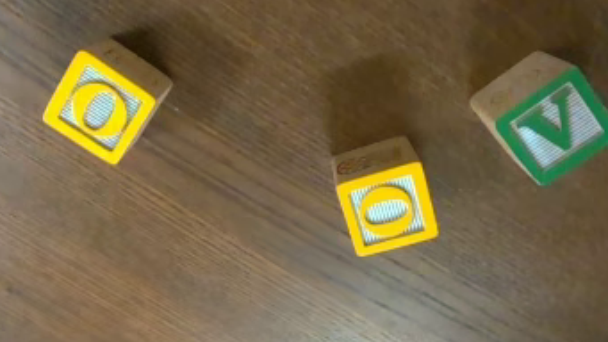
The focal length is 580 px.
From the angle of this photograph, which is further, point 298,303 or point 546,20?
point 298,303

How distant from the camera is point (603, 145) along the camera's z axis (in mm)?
200

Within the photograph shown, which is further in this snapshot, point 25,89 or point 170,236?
point 170,236

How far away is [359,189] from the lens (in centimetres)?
20.4

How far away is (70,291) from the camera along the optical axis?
0.254m

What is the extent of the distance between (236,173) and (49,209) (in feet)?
0.273

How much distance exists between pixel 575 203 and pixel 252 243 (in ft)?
0.429

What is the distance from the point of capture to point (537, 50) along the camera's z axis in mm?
218

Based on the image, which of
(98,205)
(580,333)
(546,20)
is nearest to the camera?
(546,20)

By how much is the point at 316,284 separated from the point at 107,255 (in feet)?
0.303

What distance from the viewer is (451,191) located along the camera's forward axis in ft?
0.778

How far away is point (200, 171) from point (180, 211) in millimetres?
20

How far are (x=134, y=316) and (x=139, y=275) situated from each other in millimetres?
23

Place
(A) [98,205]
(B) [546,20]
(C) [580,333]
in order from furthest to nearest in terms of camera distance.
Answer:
(C) [580,333] > (A) [98,205] > (B) [546,20]

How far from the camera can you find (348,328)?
260 mm

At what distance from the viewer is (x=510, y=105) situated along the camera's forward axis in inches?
7.97

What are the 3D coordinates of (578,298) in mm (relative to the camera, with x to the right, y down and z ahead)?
(116, 55, 255)

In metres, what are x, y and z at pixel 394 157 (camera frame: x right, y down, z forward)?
(0.032, -0.005, 0.211)

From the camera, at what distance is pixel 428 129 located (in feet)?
0.748

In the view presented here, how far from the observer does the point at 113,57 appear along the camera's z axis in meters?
0.199

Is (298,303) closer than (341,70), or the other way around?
(341,70)

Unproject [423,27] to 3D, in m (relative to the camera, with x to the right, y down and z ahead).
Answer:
(0.042, -0.051, 0.215)

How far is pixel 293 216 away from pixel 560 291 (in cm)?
11.9
